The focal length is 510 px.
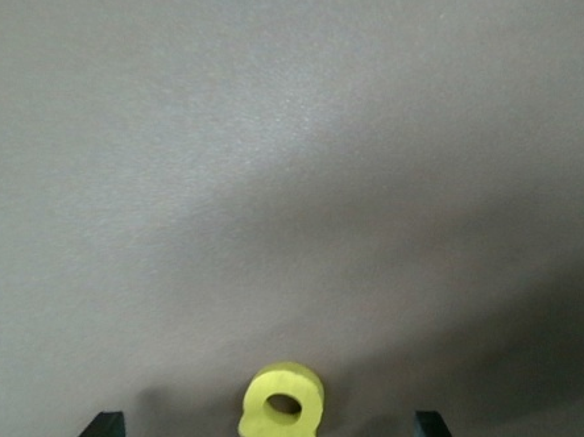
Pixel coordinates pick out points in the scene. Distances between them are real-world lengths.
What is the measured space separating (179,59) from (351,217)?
70 millimetres

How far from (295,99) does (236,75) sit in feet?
0.063

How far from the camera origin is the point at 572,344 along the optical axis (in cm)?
15.2

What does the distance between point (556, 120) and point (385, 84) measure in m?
0.051

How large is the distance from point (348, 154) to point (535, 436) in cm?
10.5

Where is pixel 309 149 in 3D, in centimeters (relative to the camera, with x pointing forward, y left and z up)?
(15.4, -0.5, 2.1)

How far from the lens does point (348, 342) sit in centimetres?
15.8

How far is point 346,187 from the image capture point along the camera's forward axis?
0.154 metres

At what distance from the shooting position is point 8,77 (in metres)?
0.160

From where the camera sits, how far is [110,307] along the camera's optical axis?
163 millimetres

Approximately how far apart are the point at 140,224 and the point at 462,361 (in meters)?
0.109

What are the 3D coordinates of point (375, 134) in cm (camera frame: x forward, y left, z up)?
(15.2, -2.5, 2.5)

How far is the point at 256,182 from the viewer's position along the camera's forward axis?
0.513 ft

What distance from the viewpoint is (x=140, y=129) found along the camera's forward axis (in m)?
0.158

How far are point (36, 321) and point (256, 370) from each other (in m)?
0.073

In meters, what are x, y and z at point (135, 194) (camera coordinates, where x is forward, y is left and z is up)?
(0.160, 0.049, 0.007)

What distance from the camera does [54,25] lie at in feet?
0.516

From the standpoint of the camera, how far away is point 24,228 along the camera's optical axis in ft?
0.536
